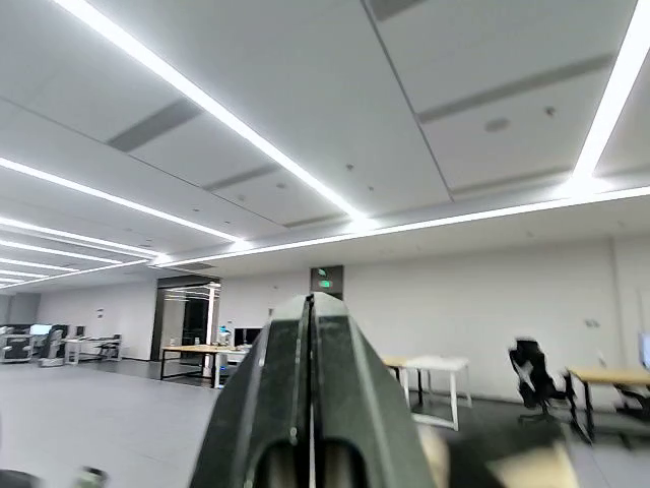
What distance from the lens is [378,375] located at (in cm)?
6.3

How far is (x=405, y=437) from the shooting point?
0.055m

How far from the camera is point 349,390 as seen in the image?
0.194 ft

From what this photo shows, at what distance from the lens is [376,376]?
0.063m

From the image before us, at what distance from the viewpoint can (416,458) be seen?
53 mm

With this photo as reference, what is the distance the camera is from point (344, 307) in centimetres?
8.0

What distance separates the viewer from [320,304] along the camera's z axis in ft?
0.268

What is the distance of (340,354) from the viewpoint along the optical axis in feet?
0.215
